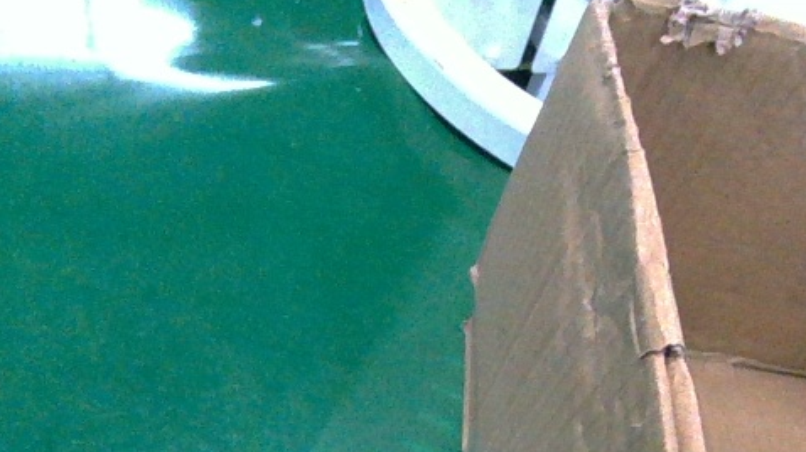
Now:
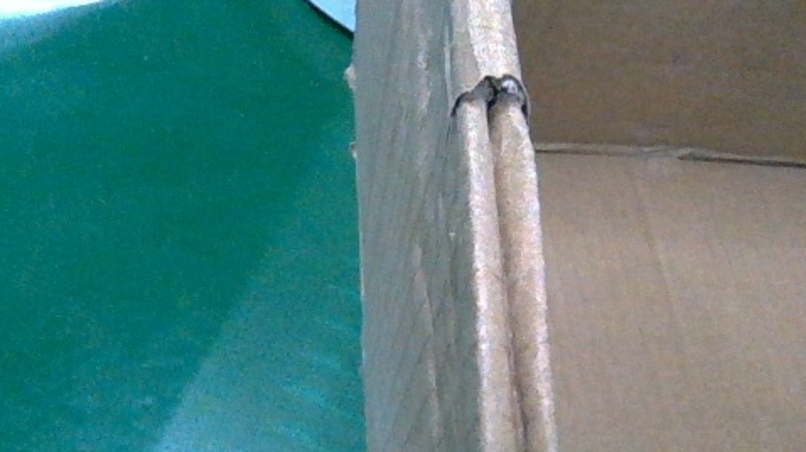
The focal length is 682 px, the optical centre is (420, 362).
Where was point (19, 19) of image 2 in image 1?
[198, 96]
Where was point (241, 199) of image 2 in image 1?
[365, 277]
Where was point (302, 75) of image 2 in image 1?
[423, 175]
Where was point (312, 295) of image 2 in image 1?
[419, 370]
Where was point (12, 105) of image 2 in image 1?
[179, 170]
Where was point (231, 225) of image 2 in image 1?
[354, 298]
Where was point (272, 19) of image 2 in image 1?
[401, 124]
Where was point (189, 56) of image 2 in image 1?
[329, 147]
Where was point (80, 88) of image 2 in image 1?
[235, 163]
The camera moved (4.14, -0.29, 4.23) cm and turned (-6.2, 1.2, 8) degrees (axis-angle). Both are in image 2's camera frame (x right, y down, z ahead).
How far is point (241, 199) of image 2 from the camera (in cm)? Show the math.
Match in image 1: (365, 277)
Lens distortion: small
Without the rotation = (365, 277) rotated by (6.2, -1.2, -8) degrees = (333, 210)
Disparity in x = 333 - 241 = 92 px
Pixels from centre = 333 - 420 = -87 px
Depth = (focal length · move right - pixels from centre · move ahead) / disparity = (682 · 4.14 - (-87) · 4.23) / 92 = (2823.48 - (-368.01)) / 92 = 3191.49 / 92 = 34.7 cm
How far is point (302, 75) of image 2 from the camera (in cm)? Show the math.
Match in image 1: (423, 175)
Lens distortion: small
Without the rotation = (423, 175) rotated by (6.2, -1.2, -8) degrees = (376, 96)
Disparity in x = 376 - 302 = 74 px
Pixels from centre = 376 - 420 = -44 px
Depth = (focal length · move right - pixels from centre · move ahead) / disparity = (682 · 4.14 - (-44) · 4.23) / 74 = (2823.48 - (-186.12)) / 74 = 3009.6 / 74 = 40.7 cm
